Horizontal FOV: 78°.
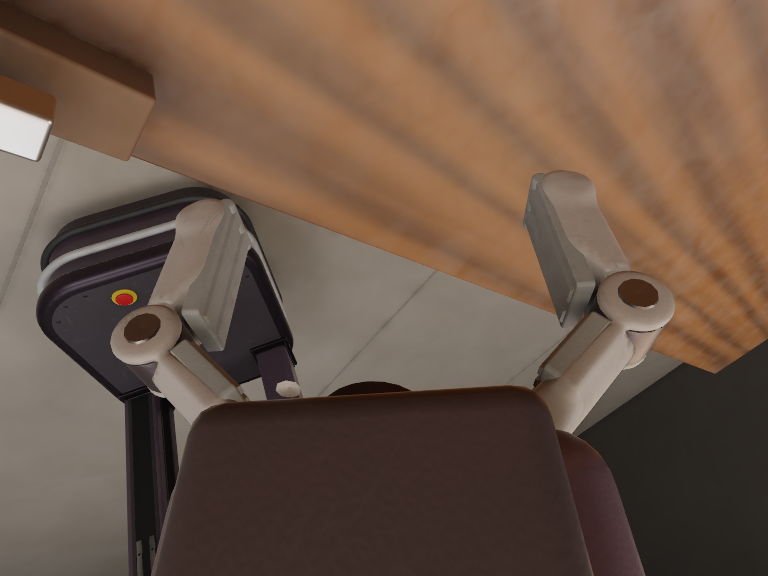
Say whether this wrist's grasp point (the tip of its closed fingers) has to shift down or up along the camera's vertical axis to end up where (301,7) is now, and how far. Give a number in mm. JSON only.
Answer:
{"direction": "up", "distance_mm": 117}

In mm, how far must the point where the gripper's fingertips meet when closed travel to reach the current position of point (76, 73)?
162

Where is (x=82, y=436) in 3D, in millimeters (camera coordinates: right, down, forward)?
(-1102, 543, 1749)

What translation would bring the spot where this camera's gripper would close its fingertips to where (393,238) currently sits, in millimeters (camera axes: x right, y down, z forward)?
(8, -19, 256)

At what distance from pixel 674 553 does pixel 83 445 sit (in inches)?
157.75

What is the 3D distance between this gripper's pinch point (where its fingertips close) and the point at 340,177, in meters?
0.20

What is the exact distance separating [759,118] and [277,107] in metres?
0.44

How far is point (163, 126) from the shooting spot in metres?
0.25

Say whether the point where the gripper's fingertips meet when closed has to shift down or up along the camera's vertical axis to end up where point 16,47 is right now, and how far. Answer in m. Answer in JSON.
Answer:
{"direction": "up", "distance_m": 0.072}

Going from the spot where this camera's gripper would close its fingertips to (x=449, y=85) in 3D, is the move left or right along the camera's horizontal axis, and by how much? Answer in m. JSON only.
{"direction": "right", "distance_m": 0.041}

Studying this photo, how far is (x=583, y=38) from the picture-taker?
0.30m

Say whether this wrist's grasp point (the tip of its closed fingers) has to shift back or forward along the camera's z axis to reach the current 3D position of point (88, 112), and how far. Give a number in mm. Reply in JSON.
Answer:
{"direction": "forward", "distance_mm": 89}

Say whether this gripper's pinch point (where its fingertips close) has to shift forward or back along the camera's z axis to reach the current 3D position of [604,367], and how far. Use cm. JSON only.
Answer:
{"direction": "back", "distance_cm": 3.7}

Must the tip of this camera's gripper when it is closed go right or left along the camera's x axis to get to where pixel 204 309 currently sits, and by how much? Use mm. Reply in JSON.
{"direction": "left", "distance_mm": 36}

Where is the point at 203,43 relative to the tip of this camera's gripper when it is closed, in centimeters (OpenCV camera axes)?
(-8.6, -9.8, 11.1)

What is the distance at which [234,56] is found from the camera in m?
0.24

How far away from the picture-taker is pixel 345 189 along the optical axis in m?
0.32

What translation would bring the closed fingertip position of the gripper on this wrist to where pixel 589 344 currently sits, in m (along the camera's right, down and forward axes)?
(0.035, 0.029, -0.037)

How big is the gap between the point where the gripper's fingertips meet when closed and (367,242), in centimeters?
25.0

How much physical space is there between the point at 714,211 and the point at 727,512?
393.8cm
